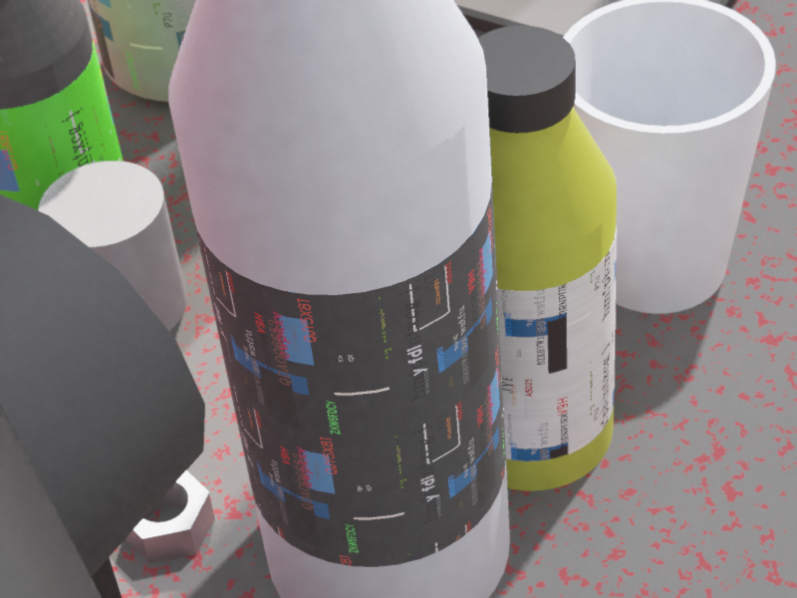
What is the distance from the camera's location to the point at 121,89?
730mm

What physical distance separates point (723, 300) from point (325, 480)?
20.0 centimetres

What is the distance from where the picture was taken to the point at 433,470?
48.3 centimetres

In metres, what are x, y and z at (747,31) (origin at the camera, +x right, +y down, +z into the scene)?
(0.113, -0.087, 0.582)

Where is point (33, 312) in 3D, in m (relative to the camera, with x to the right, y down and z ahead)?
(-0.065, 0.002, 0.319)

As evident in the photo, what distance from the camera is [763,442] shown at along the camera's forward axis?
57.9 cm

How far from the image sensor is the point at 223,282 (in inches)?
17.52

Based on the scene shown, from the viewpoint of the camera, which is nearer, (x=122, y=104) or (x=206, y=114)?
(x=206, y=114)

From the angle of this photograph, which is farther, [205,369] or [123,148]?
[123,148]

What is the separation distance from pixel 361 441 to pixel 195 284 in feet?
0.645

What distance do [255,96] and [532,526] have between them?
214 mm

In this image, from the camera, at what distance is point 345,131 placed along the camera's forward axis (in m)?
0.398

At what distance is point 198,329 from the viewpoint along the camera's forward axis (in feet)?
2.076

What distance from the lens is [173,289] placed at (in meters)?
0.626

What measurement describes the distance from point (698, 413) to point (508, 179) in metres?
0.140

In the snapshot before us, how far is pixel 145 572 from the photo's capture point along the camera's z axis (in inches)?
22.08

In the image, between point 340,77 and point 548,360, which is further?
point 548,360

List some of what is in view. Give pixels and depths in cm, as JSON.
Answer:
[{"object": "cup", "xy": [674, 164], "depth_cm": 56.1}, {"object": "nut", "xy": [178, 529], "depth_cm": 55.4}]
